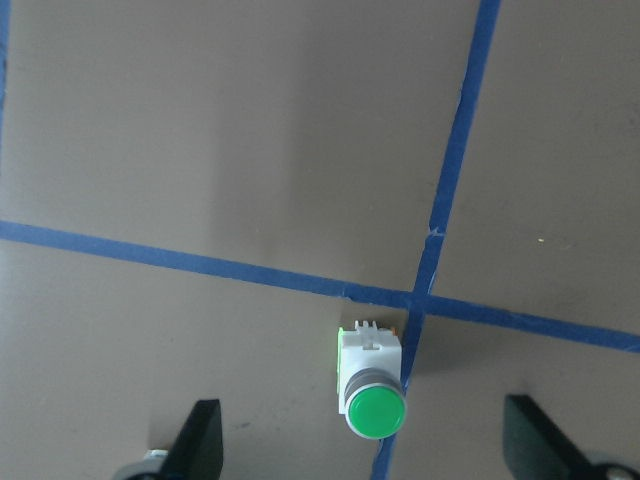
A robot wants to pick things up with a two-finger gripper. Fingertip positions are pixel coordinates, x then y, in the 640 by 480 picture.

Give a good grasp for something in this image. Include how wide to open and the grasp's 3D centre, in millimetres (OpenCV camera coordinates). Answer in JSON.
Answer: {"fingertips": [[318, 370], [422, 373]], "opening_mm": 52, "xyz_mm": [22, 67, 228]}

